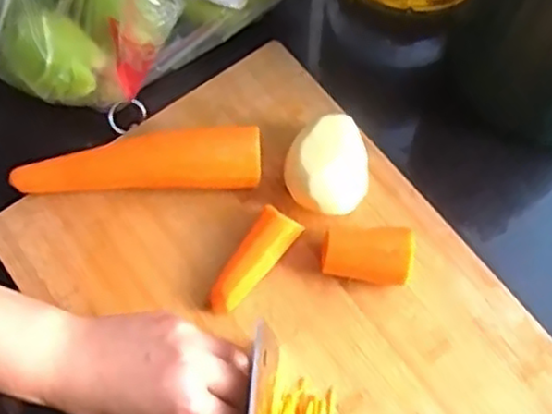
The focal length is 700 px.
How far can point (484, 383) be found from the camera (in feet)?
1.543

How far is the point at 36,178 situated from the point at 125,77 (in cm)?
9.7

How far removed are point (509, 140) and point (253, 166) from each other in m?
0.210

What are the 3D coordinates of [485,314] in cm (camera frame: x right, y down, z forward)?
(14.5, 7.4, 48.8)

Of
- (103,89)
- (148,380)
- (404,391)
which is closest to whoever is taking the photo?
(148,380)

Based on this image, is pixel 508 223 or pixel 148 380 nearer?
pixel 148 380

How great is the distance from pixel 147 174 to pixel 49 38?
0.118 meters

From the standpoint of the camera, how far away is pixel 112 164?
1.618ft

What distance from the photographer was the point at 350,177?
493 millimetres

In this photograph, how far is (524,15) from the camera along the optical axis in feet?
1.515

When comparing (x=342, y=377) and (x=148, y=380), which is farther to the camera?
(x=342, y=377)

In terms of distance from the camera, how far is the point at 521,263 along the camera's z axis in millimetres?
526

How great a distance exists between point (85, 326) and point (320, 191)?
18.0cm

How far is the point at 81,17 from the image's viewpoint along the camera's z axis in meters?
0.494

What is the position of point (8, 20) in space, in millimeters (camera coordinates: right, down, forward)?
(-194, -136, 507)

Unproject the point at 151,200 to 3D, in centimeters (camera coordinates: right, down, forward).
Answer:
(-9.0, -0.5, 50.7)

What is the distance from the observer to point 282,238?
0.480m

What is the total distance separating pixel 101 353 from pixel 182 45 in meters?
0.257

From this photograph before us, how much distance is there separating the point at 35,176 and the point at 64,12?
11.7 cm

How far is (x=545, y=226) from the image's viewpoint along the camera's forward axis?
0.534 metres

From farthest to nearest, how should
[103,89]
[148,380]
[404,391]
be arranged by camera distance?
1. [103,89]
2. [404,391]
3. [148,380]

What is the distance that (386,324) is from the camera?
48.2 cm
